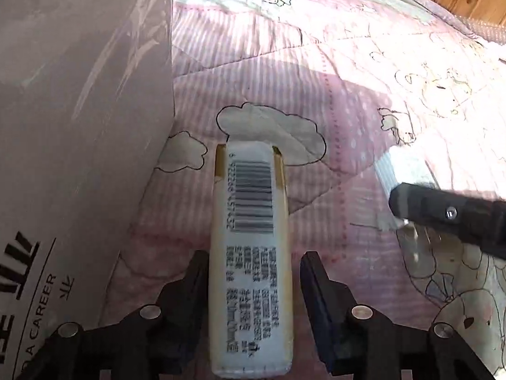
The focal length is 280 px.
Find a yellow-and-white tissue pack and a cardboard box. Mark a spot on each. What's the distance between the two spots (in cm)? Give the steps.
Yellow-and-white tissue pack: at (250, 265), depth ≈ 8.1 cm
Cardboard box: at (25, 113), depth ≈ 3.8 cm
Difference in the image plane ≈ 5.5 cm
Depth difference = 8.1 - 3.8 = 4.3 cm
Total distance = √(difference in the image plane² + depth difference²) = √(5.5² + 4.3²) = 7.0 cm
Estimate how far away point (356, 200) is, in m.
0.156
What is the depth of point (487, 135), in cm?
22.3
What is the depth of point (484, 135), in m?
0.222
